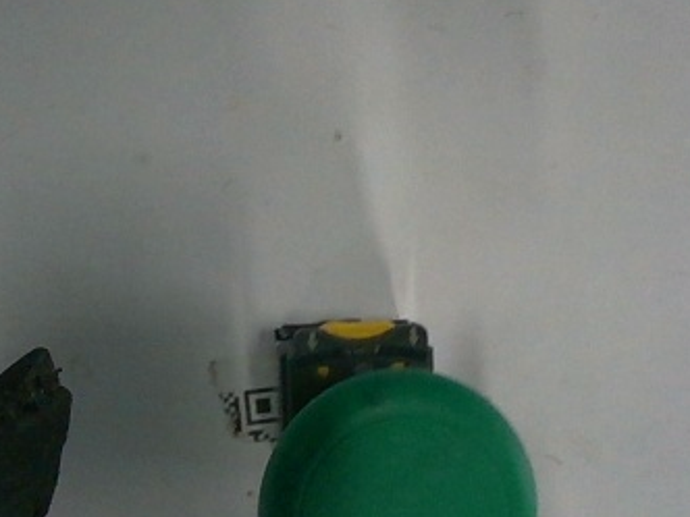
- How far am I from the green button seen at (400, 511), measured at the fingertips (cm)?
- 2.1 cm.
